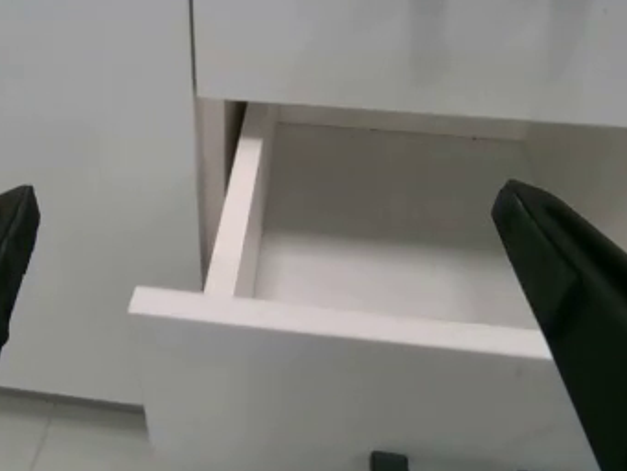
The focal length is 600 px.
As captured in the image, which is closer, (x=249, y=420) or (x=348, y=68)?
(x=249, y=420)

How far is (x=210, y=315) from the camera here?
0.288m

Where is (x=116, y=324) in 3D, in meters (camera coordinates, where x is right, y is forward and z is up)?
(-0.203, 0.598, -0.092)

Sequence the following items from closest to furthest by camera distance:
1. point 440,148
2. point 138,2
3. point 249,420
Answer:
1. point 249,420
2. point 138,2
3. point 440,148

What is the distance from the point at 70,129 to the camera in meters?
0.448

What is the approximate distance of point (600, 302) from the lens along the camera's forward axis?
0.340ft

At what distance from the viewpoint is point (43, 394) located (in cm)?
77.3

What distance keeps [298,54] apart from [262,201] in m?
0.146

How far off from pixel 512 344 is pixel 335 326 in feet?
0.268

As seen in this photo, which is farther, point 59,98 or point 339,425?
point 59,98

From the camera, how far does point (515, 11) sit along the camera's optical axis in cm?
39.0

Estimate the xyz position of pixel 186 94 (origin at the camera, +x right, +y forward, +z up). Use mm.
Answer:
(-92, 427, 101)

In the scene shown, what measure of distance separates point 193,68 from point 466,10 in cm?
18.0

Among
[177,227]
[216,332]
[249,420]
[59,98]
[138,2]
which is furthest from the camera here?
[177,227]

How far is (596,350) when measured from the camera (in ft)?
0.343

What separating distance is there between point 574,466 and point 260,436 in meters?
0.172

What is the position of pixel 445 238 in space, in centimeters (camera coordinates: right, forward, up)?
(12.4, 60.4, -0.3)

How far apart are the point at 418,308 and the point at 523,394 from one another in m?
0.233

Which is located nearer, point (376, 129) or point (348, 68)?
point (348, 68)

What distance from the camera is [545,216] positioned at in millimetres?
124

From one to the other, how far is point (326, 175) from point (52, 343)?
1.141 feet

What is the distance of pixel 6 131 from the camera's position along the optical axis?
44.9 cm

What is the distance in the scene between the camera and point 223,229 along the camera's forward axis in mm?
388
